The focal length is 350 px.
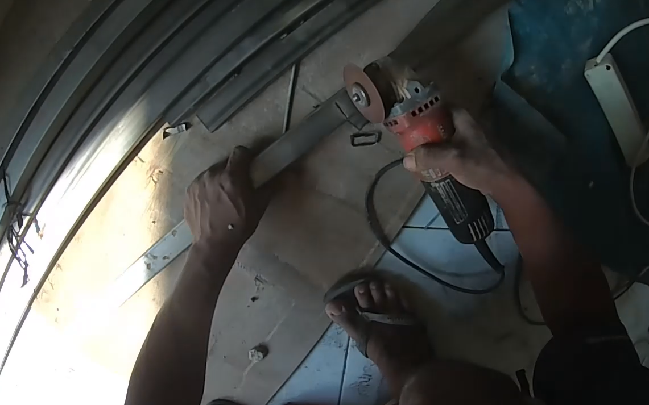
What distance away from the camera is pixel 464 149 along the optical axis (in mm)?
337

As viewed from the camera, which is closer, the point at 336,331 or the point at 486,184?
the point at 486,184

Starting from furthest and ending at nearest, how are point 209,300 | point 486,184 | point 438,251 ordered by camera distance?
point 438,251, point 209,300, point 486,184

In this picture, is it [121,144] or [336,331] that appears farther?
[336,331]

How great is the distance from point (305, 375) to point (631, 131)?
720 mm

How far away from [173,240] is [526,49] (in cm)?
56.9

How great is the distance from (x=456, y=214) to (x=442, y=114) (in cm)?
11.7

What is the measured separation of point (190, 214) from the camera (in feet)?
1.32

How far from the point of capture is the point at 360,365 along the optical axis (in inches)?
22.02

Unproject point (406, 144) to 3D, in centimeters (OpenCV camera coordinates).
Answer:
(9.0, -6.3, 37.2)

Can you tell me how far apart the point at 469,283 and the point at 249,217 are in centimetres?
36.0

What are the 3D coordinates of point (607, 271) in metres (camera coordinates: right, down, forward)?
(0.586, 0.174, 0.555)

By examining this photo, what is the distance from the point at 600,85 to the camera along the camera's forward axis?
0.42 metres

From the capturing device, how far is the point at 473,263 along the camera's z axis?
52.5cm

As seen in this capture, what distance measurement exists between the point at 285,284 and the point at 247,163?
187 mm

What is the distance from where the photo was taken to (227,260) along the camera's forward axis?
0.39 metres

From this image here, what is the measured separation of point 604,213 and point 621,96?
0.779ft

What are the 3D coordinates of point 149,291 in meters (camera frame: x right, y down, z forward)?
(-0.268, 0.143, 0.478)

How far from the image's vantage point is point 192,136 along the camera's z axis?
431 mm

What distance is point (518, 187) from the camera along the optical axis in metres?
0.33

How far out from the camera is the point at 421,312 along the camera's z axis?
51.3 centimetres

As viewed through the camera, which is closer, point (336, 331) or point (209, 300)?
point (209, 300)

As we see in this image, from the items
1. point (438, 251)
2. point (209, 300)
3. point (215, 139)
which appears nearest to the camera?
point (209, 300)
